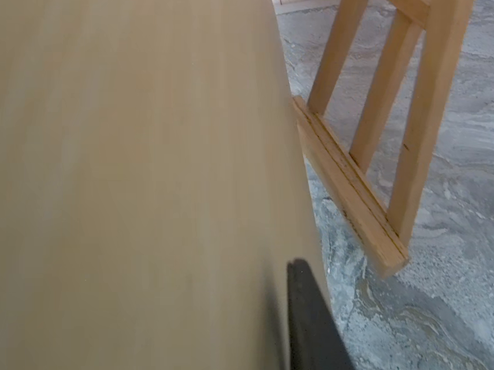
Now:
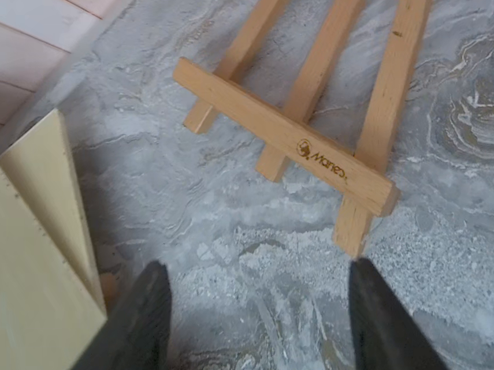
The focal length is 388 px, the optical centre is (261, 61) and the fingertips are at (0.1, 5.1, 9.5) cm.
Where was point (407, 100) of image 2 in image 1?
[492, 181]
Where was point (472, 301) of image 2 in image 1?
[479, 312]
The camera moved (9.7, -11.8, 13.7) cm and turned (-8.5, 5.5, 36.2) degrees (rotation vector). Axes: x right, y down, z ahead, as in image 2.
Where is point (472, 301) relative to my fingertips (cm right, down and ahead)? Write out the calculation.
Same point in image 1: (479, 312)
Lens distortion: small
Corrected for the turn = (479, 312) rotated by (8.5, -5.5, -36.2) degrees = (501, 86)
Shift in y = 86 - 301 = -215 px
Pixels from centre = 86 - 61 = 25 px
Depth = (focal length · move down - pixels from centre · move ahead) / shift = (388 · (-11.8) - 25 · 13.7) / (-215) = (-4578.4 - 342.5) / (-215) = -4920.9 / (-215) = 22.9 cm
Right of the camera ≈ 12.5 cm
Down from the camera ≈ 13.2 cm
From the fingertips = (right, down, depth) - fingertips = (12.5, 13.2, 22.9) - (0.1, 5.1, 9.5) = (12.4, 8.1, 13.4) cm
Is that point where the fingertips would close? no
